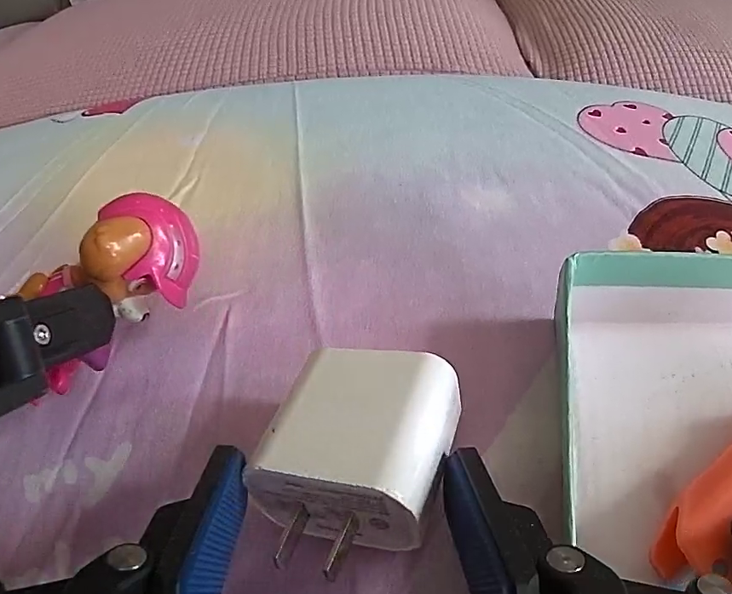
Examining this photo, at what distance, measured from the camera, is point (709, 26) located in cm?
36.0

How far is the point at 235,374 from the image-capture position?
167mm

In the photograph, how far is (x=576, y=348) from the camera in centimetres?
15.8

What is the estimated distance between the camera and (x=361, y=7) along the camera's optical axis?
419 mm

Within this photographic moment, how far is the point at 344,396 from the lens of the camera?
4.77 inches

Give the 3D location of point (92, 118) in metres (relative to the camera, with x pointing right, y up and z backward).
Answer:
(-0.188, 0.127, -0.315)

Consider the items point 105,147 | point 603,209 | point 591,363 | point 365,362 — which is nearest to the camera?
point 365,362

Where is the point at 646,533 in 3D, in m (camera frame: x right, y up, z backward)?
(0.077, -0.063, -0.117)

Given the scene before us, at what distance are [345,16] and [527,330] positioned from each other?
354 millimetres

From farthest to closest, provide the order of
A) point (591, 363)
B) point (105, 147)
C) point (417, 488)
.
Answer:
point (105, 147), point (591, 363), point (417, 488)

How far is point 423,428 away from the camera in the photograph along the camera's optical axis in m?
0.112

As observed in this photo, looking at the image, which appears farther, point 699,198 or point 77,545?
point 699,198

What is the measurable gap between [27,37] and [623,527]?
83.7 centimetres

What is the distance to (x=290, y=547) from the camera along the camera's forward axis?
115mm

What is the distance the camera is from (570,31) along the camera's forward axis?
0.392 meters

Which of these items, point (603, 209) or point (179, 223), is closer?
point (179, 223)

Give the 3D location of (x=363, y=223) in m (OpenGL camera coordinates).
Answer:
(-0.001, 0.029, -0.207)

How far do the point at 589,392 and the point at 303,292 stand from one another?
10.3 centimetres

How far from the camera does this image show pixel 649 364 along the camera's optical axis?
0.150 meters

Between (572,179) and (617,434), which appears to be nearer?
(617,434)

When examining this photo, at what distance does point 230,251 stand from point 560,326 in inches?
5.06

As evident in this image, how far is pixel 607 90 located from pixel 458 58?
0.414ft

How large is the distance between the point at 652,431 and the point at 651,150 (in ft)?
0.515
